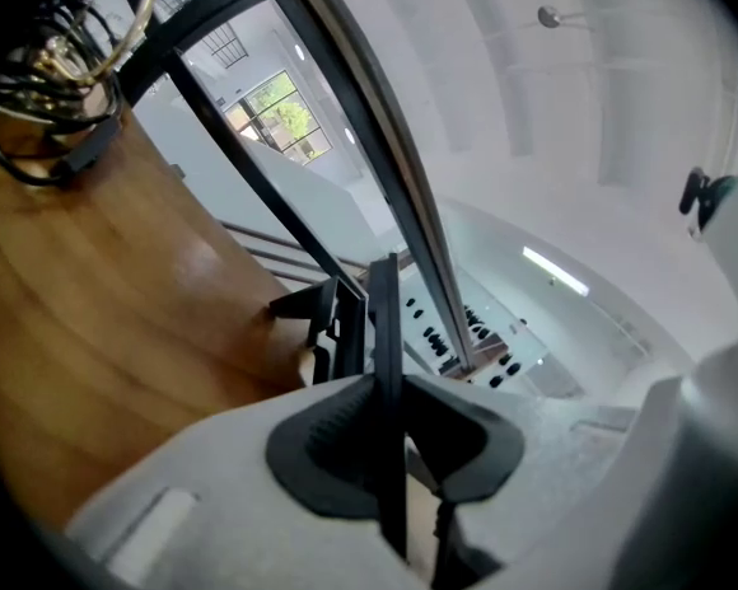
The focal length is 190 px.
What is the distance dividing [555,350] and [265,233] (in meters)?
4.35

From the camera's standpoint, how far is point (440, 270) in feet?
1.50

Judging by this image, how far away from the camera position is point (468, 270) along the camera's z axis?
402.0 cm

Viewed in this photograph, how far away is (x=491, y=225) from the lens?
211.7 cm

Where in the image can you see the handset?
(386, 340)

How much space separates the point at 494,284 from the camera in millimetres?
3516

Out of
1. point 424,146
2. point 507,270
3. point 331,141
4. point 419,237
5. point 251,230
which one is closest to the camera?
point 419,237

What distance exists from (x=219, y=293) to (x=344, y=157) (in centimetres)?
770.1

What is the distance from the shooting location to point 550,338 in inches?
96.02

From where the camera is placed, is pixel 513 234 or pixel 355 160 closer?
pixel 513 234

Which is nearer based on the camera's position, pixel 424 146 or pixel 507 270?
pixel 507 270

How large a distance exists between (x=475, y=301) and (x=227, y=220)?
13.619 ft

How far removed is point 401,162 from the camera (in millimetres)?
272

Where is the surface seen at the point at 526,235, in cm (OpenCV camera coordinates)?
(169.2, -62.4, 164.1)

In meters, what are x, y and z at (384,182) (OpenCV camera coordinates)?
(0.026, -0.197, 0.303)

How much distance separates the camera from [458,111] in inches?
101.66

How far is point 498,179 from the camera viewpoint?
224.7 centimetres

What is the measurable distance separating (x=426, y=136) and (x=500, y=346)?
523.4 cm
